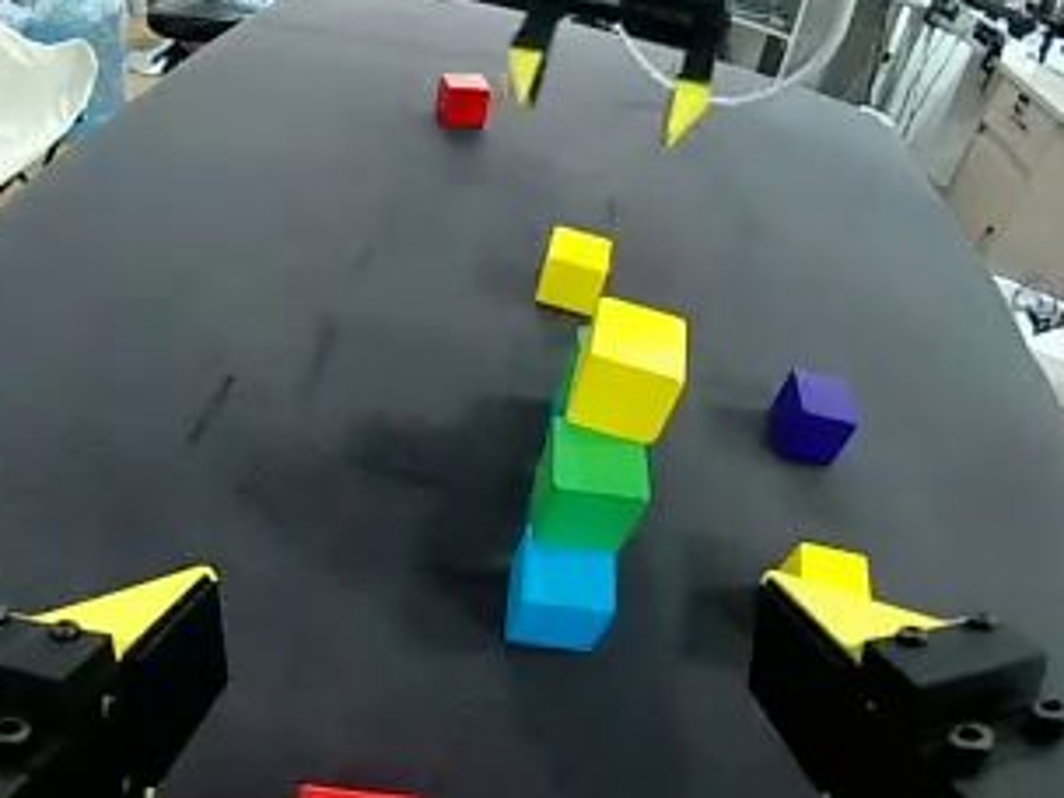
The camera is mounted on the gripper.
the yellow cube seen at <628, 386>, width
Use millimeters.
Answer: Around 32 millimeters.
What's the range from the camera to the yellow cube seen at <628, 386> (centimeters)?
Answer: Around 21.9 centimeters.
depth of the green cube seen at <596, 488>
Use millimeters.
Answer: Around 215 millimeters.
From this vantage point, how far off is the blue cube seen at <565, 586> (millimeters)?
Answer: Around 220 millimeters.
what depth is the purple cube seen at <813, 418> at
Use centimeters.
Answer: Around 30.5 centimeters.
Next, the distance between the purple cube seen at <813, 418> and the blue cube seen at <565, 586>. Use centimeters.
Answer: Around 15.4 centimeters.
